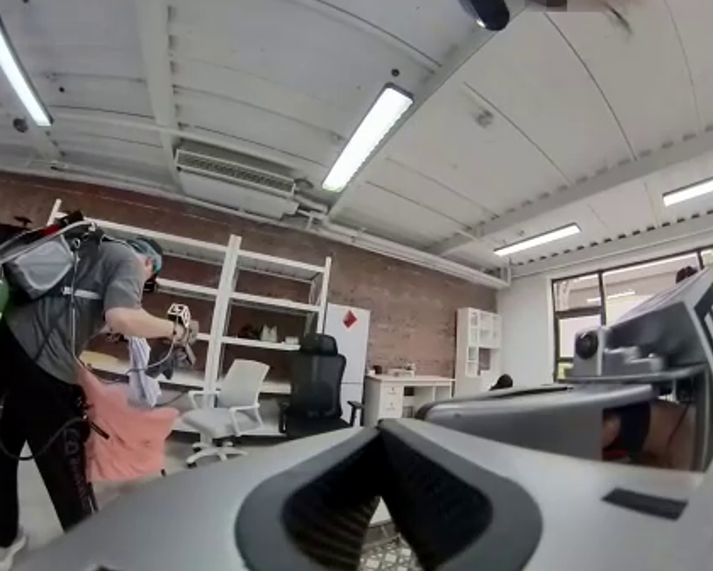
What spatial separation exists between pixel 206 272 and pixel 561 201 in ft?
12.785

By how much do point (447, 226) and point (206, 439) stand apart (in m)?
3.652

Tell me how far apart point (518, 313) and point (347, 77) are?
450.5 cm

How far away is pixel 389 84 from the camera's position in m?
1.252

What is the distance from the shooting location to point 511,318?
14.051ft

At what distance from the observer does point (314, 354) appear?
212.0 centimetres

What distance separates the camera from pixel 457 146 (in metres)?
2.000

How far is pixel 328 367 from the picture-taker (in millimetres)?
2093

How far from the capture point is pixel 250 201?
2684mm

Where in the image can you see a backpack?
[38,269]

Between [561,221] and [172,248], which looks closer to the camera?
[172,248]

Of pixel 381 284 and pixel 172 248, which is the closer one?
pixel 172 248

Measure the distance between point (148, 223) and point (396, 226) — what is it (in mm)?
3140

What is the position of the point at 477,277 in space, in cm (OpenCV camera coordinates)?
(207.7, -14.6, 411.5)

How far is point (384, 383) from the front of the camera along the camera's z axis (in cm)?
278.7

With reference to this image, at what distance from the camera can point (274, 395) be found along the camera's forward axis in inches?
97.48

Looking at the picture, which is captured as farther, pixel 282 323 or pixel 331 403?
pixel 282 323

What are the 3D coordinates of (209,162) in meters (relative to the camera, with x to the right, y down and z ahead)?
(-1.414, -1.203, 2.160)
